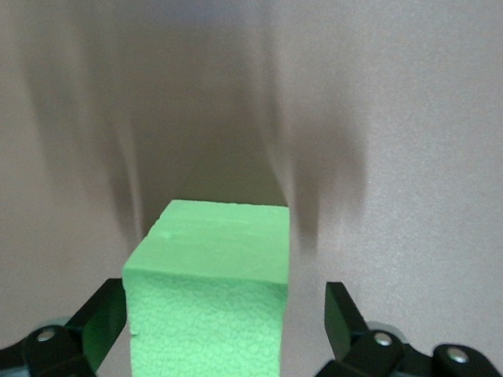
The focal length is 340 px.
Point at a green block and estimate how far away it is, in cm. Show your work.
Position in the image: (205, 280)
Edges: (125, 288), (286, 288)
Apparent span = 286 − 125 = 161 px
True span ≈ 5.6 cm
Distance = focal length × true span ÷ apparent span = 340 × 5.6 ÷ 161 = 11.8 cm
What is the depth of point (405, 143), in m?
0.149
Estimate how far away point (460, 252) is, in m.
0.160
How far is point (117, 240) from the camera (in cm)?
18.6
